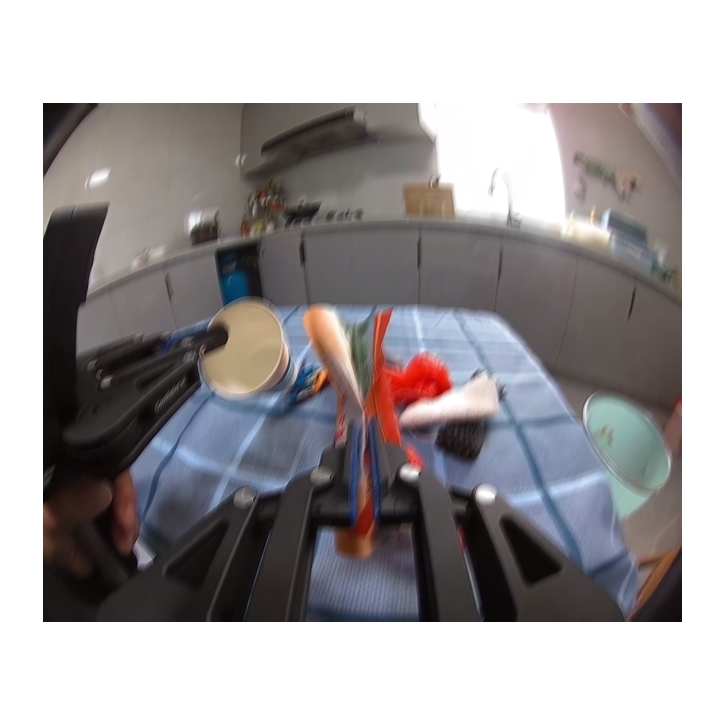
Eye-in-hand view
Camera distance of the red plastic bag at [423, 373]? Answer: Roughly 28.9 centimetres from the viewpoint.
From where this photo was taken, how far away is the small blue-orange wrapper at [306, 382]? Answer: Estimated at 31.3 centimetres.
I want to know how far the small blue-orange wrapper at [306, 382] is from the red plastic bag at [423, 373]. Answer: ~14.6 centimetres
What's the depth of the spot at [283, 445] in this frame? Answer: I'd estimate 24.9 centimetres.
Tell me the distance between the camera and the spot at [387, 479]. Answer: It's 7.4 centimetres away.
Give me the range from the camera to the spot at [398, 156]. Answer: It's about 135.8 centimetres away.
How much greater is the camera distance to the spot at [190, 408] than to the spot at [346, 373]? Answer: That's about 16.5 centimetres.
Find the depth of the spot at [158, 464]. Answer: The spot at [158, 464] sits about 20.6 centimetres away.
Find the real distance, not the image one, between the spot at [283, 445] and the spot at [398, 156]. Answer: About 204.1 centimetres, straight-line.
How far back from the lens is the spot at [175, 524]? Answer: It's about 14.7 centimetres away.
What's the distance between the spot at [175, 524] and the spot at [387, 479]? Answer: It comes to 22.8 centimetres.
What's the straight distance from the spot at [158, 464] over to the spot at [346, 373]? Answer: About 27.2 centimetres, straight-line.
